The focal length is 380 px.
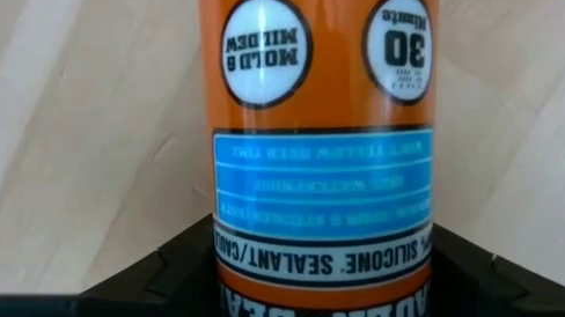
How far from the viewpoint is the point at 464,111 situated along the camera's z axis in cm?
10.4

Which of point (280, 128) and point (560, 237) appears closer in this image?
point (280, 128)

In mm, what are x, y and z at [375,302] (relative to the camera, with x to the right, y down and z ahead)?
(16, 25, 64)

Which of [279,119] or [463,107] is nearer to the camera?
[279,119]

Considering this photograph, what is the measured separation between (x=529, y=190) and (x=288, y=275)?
85 millimetres

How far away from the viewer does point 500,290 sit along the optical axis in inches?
2.42

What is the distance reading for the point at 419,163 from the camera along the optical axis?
0.214 ft

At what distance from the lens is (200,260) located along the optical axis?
0.240ft

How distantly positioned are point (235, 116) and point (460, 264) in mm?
51

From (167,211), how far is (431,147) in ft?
0.260

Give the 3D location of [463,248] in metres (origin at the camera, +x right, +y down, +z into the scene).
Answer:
(0.038, 0.019, 0.078)

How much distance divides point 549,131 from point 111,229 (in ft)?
0.433

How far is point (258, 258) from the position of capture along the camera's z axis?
0.065m

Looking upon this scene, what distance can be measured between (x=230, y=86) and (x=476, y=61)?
72mm

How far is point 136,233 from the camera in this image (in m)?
0.115

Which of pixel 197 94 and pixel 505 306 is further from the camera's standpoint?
pixel 197 94

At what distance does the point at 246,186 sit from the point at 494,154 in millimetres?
79

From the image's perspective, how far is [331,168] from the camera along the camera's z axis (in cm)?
6.0

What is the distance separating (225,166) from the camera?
0.224 feet

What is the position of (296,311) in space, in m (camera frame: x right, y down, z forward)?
(0.002, 0.026, 0.064)

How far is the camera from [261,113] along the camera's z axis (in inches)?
2.43
